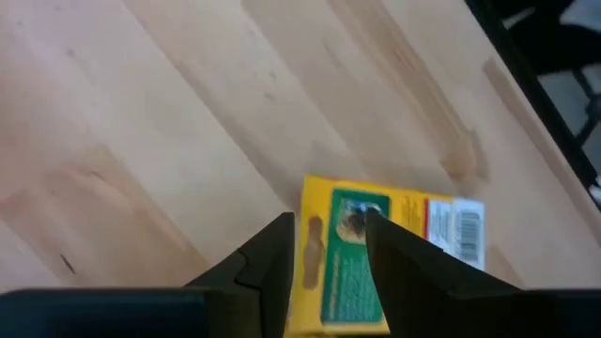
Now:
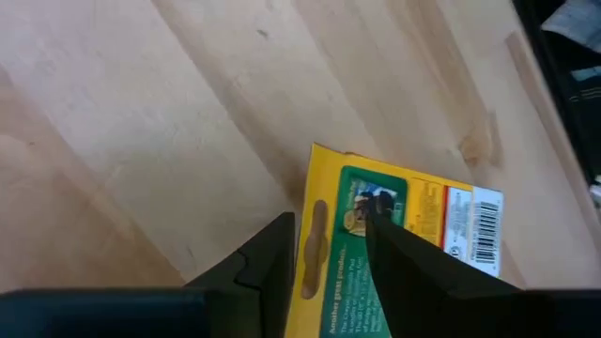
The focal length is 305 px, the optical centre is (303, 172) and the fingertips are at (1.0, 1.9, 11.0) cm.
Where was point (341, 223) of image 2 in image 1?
[334, 233]
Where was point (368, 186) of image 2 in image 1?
[356, 203]
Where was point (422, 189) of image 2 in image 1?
[404, 203]
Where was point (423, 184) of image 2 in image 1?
[404, 199]
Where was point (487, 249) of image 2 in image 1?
[470, 251]
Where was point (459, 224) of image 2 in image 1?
[441, 231]
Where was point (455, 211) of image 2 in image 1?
[436, 220]
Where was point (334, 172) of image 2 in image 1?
[326, 194]
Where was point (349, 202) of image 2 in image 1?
[341, 216]
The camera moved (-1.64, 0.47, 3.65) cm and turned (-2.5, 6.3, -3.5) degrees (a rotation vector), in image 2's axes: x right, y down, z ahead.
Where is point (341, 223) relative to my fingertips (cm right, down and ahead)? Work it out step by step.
Same point in image 1: (334, 233)
Lens distortion: small
With the camera's turn undone = (334, 233) rotated by (2.5, -6.3, 3.5) degrees = (297, 220)
Disparity in x = 297 - 341 = -44 px
Pixels from centre = 297 - 303 = -6 px
Depth = (focal length * move right - pixels from centre * move ahead) / disparity = (305 * (-1.64) - (-6) * 3.65) / (-44) = (-500.2 - (-21.9)) / (-44) = -478.3 / (-44) = 10.9 cm
Right of the camera = (x - centre x) * depth / focal length = (341 - 303) * 10.9 / 305 = 1.4 cm
Down from the camera = (y - centre y) * depth / focal length = (223 - 172) * 10.9 / 305 = 1.8 cm
From the fingertips = (right, down, depth) - fingertips = (1.4, 1.8, 10.9) - (1.0, 1.9, 11.0) = (0.4, -0.1, -0.1) cm
Would the fingertips close on that exact spot? yes
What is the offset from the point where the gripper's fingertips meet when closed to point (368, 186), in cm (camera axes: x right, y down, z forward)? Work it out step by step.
Same point in image 1: (356, 203)
Lens distortion: small
With the camera's turn undone = (356, 203) rotated by (2.5, -6.3, 3.5) degrees = (320, 191)
Disparity in x = 320 - 368 = -48 px
Pixels from centre = 320 - 303 = 17 px
Depth = (focal length * move right - pixels from centre * move ahead) / disparity = (305 * (-1.64) - 17 * 3.65) / (-48) = (-500.2 - 62.05) / (-48) = -562.25 / (-48) = 11.7 cm
Right of the camera = (x - centre x) * depth / focal length = (368 - 303) * 11.7 / 305 = 2.5 cm
Down from the camera = (y - centre y) * depth / focal length = (186 - 172) * 11.7 / 305 = 0.5 cm
From the fingertips = (right, down, depth) - fingertips = (2.5, 0.5, 11.7) - (1.0, 1.9, 11.0) = (1.5, -1.4, 0.7) cm
Would the fingertips close on that exact spot? maybe
